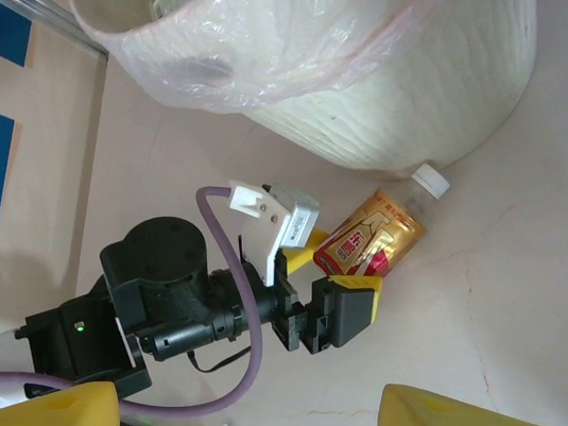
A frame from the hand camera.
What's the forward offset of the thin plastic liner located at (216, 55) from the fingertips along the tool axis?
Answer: 15 centimeters
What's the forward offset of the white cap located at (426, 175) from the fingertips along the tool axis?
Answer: 29 centimeters
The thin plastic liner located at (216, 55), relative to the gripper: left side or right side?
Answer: left
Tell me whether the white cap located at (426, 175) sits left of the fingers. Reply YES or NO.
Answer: NO
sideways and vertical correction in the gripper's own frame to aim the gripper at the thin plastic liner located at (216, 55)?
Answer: left: 2 centimeters, then up: 7 centimeters
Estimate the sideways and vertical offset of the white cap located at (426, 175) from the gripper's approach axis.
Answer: right: 16 centimeters, then down: 3 centimeters
